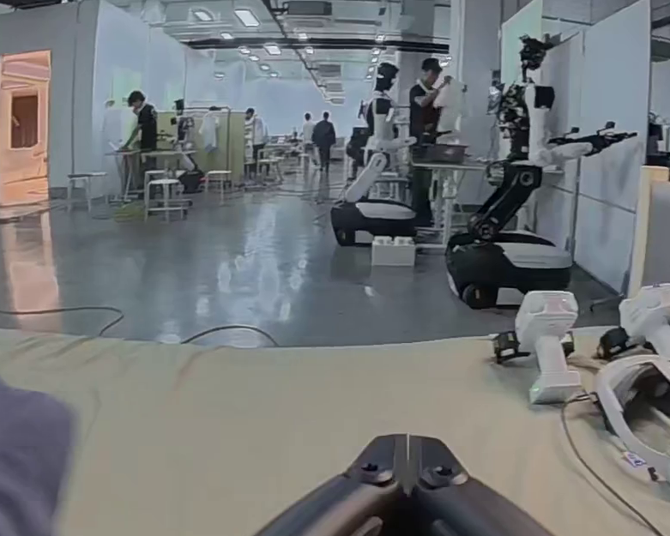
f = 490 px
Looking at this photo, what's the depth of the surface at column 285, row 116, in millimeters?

Close to 6870 millimeters.

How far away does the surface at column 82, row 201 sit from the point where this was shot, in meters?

I'd say 6.295 meters.

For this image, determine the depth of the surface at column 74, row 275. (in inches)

That's 126.4 inches.

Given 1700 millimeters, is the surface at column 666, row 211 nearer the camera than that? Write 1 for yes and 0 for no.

1

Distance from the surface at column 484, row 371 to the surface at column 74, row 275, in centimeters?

About 317.1 centimeters apart.

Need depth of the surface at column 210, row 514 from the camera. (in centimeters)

Estimated at 52.9 centimeters.

